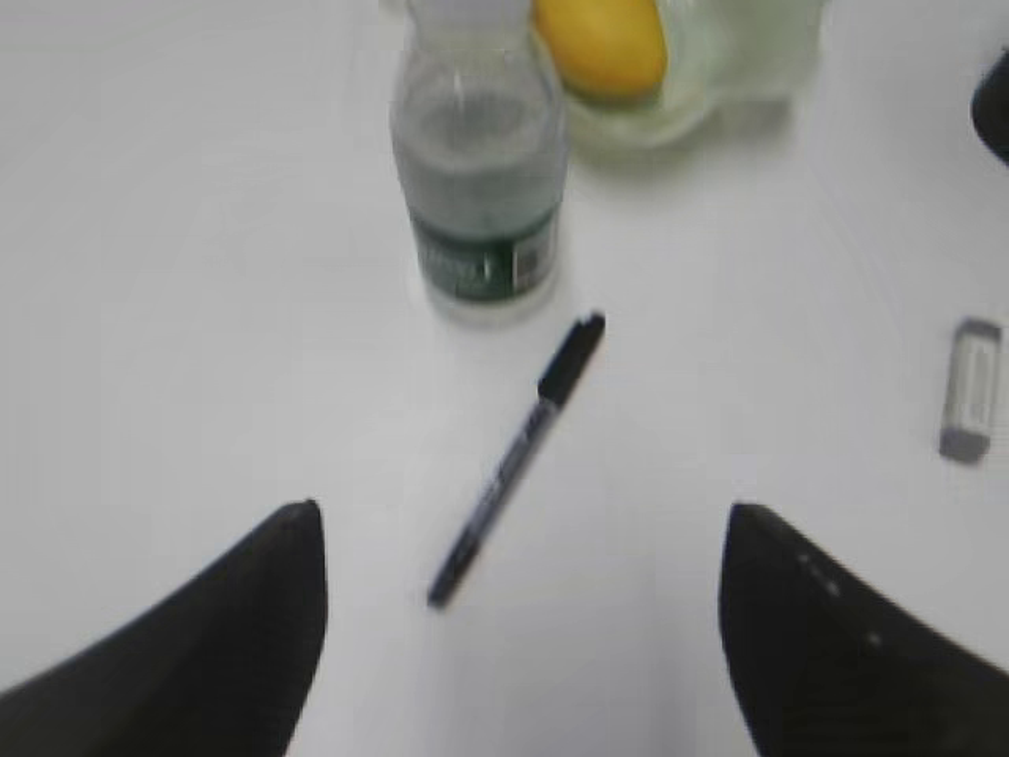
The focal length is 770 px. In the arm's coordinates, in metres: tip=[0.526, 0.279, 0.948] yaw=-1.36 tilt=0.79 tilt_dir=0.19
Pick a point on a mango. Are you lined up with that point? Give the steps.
Mango: pixel (604, 43)
Spot straight below the gripper: (504, 650)
Gap right in the image ≈ 0.042 m
Gap up in the image ≈ 0.249 m
Image right, in the arm's axes = (cos(yaw), sin(yaw)) = (cos(-1.36), sin(-1.36)) = (0.209, -0.978)
Image up, in the arm's axes = (-sin(yaw), cos(yaw)) = (0.978, 0.209)
Move = gap right · image right + gap up · image up = 0.042 · (0.209, -0.978) + 0.249 · (0.978, 0.209) = (0.252, 0.011) m
New position = tip + move = (0.526, 0.279) + (0.252, 0.011) = (0.778, 0.290) m
Distance to move = √(0.252² + 0.011²) = 0.252 m
Lined up (within 0.02 m)? 0.252 ≥ 0.02, so no
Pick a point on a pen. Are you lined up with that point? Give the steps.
Pen: pixel (555, 387)
Spot straight below the gripper: (504, 650)
Gap right in the image ≈ 0.020 m
Gap up in the image ≈ 0.098 m
Image right, in the arm's axes = (cos(yaw), sin(yaw)) = (cos(-1.36), sin(-1.36)) = (0.209, -0.978)
Image up, in the arm's axes = (-sin(yaw), cos(yaw)) = (0.978, 0.209)
Move = gap right · image right + gap up · image up = 0.020 · (0.209, -0.978) + 0.098 · (0.978, 0.209) = (0.100, 0.001) m
New position = tip + move = (0.526, 0.279) + (0.100, 0.001) = (0.626, 0.280) m
Distance to move = √(0.100² + 0.001²) = 0.100 m
Lined up (within 0.02 m)? 0.100 ≥ 0.02, so no
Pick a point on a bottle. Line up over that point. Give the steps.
Bottle: pixel (478, 106)
Spot straight below the gripper: (504, 650)
Gap right in the image ≈ -0.010 m
Gap up in the image ≈ 0.142 m
Image right, in the arm's axes = (cos(yaw), sin(yaw)) = (cos(-1.36), sin(-1.36)) = (0.209, -0.978)
Image up, in the arm's axes = (-sin(yaw), cos(yaw)) = (0.978, 0.209)
Move = gap right · image right + gap up · image up = -0.010 · (0.209, -0.978) + 0.142 · (0.978, 0.209) = (0.137, 0.039) m
New position = tip + move = (0.526, 0.279) + (0.137, 0.039) = (0.663, 0.318) m
Distance to move = √(0.137² + 0.039²) = 0.142 m
Lined up to begin with (within 0.02 m)? 0.142 ≥ 0.02, so no
